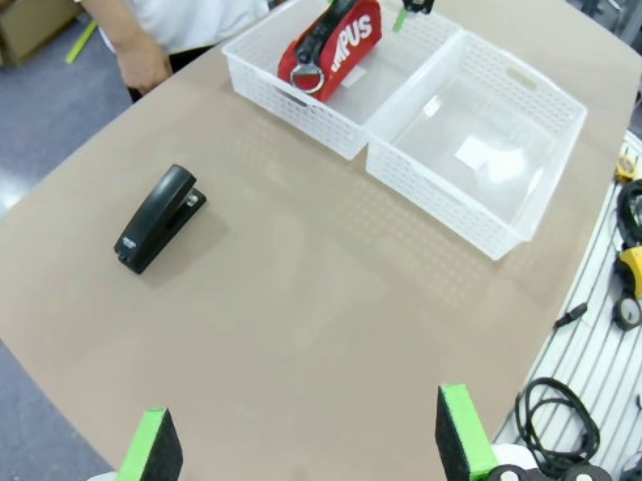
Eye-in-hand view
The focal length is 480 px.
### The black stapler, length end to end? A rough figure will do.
5 inches

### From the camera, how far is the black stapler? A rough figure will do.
19 inches

